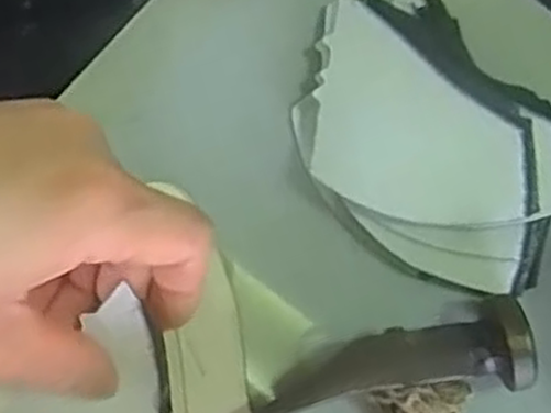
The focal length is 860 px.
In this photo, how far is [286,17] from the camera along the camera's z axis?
316 mm

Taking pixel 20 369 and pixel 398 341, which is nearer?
pixel 20 369

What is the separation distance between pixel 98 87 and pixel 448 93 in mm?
124

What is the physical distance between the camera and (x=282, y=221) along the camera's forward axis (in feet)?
0.987

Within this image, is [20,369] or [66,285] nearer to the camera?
[20,369]

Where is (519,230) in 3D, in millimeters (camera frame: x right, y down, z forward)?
(82, 8, 285)

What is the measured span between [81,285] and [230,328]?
0.051m

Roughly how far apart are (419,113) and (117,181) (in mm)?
112

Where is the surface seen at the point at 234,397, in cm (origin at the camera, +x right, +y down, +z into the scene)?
(-1.3, 6.3, 28.6)

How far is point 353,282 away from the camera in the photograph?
11.68 inches

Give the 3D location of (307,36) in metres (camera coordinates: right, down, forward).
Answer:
(0.012, -0.062, 0.314)

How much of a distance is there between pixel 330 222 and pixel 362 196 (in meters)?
0.019

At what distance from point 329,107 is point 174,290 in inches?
3.25

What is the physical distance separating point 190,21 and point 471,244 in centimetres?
13.0

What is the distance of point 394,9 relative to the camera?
0.300m

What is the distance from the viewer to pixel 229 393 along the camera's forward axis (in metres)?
0.286

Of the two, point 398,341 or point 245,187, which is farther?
point 245,187

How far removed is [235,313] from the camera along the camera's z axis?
29.0cm

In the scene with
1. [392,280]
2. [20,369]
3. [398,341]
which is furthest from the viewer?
[392,280]

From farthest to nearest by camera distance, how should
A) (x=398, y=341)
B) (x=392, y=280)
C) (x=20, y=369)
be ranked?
(x=392, y=280)
(x=398, y=341)
(x=20, y=369)

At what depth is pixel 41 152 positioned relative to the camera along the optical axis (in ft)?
0.728

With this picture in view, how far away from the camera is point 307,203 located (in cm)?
30.1

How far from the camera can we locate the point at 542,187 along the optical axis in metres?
0.284
